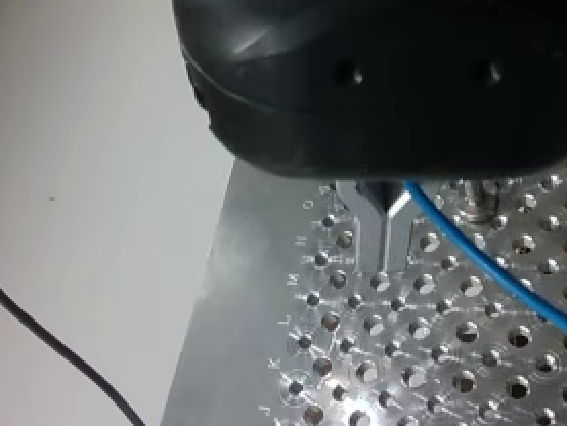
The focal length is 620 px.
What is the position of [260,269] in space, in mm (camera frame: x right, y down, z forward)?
(-11, 27, 301)

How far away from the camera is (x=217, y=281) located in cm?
30.7

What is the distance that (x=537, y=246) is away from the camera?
0.253 meters

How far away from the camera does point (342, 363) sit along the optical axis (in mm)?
263

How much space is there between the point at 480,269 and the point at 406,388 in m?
0.059

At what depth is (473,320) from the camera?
0.249 metres

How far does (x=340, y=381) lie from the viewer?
0.852 ft

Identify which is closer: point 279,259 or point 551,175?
point 551,175

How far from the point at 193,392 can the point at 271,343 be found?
0.041 meters

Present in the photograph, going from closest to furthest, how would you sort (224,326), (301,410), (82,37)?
(301,410), (224,326), (82,37)

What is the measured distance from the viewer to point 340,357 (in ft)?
0.869

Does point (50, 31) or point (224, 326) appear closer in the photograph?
point (224, 326)

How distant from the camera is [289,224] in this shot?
30.7 cm

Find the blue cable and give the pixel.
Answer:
[547,314]

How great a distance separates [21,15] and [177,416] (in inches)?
66.77

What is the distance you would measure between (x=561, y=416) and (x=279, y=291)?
13.1 cm

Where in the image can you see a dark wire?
(5,302)

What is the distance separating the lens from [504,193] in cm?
27.0

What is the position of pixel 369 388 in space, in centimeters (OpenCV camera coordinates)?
(3.5, 7.2, 25.4)
